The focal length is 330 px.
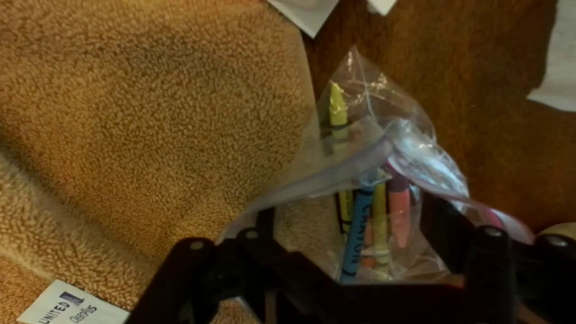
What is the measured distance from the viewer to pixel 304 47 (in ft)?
0.471

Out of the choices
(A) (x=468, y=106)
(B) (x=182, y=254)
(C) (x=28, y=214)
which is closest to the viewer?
(B) (x=182, y=254)

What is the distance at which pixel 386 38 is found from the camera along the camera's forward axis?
0.150 m

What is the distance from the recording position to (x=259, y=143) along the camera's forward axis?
15.6 centimetres

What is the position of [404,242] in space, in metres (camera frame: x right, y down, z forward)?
(0.062, 0.042, 0.179)

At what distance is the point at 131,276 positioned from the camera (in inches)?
6.01

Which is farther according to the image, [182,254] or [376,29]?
[376,29]

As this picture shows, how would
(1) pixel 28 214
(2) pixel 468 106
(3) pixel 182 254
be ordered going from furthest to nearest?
(2) pixel 468 106 → (1) pixel 28 214 → (3) pixel 182 254

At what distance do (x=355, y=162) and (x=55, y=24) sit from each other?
0.445 ft

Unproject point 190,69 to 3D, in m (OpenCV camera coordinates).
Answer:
(-0.043, -0.041, 0.142)

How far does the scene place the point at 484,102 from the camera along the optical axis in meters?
0.166

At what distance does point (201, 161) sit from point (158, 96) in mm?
35

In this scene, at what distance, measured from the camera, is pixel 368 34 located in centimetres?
14.9

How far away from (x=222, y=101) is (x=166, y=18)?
39 mm

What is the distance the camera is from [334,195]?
17.1 cm

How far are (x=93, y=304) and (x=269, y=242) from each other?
9.8cm

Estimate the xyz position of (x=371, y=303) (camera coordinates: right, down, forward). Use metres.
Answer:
(0.021, 0.036, 0.086)

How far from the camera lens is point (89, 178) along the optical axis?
0.156 m

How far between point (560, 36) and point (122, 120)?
180mm

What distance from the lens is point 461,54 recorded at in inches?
6.13

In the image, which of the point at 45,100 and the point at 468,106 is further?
the point at 468,106

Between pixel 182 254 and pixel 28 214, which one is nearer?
pixel 182 254

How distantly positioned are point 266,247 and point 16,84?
0.413 ft
